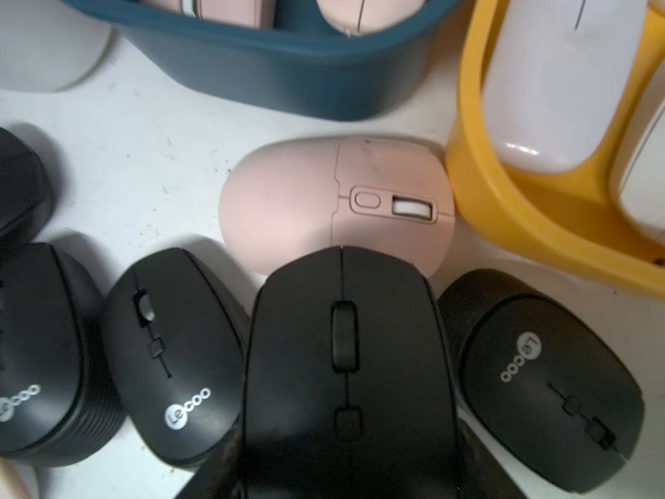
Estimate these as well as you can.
<question>To drag a selection box from the center of the loose pink mouse at (333, 205) to the center of the black mouse at (348, 351) in top-origin pixel coordinates, would the y displacement be negative or positive?</question>
<answer>positive</answer>
<question>Were the two exactly the same model, which would appear bigger in this gripper's view, the black mouse at (348, 351) or the loose pink mouse at (333, 205)?</question>
<answer>the black mouse</answer>
<question>Trimming the image upward from its lower edge, which of the loose pink mouse at (333, 205) or the black mouse at (348, 351) is the last to be trimmed off?</question>
<answer>the loose pink mouse</answer>
